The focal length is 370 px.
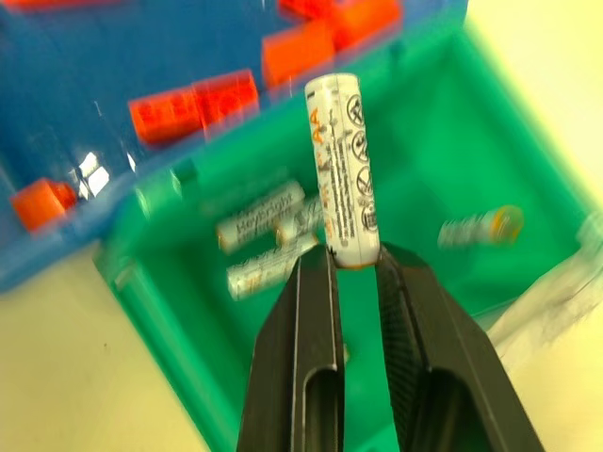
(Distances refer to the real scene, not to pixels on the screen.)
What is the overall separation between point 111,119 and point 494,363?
8.00 inches

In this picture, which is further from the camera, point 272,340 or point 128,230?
point 128,230

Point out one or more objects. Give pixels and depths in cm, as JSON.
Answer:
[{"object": "green bin", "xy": [509, 150], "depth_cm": 14.6}]

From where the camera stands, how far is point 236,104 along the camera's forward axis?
0.596 ft

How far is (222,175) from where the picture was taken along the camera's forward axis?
131 millimetres

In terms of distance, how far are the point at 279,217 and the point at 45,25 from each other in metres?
0.164

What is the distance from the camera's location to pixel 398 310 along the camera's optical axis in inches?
2.80

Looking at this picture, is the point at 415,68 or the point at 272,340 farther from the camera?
the point at 415,68

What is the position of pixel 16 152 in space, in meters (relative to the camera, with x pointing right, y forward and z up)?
(-0.143, 0.188, 0.038)

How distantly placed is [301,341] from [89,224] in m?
0.113

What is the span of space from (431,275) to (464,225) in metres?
0.124

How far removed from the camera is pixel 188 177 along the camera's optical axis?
0.123 meters

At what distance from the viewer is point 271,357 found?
6.1 centimetres

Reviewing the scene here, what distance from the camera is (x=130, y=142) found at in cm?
19.3

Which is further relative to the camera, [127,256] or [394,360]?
[127,256]

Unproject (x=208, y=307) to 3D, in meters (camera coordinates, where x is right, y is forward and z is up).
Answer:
(-0.041, 0.172, -0.038)

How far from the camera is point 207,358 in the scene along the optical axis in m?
0.140

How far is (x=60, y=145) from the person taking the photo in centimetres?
19.0
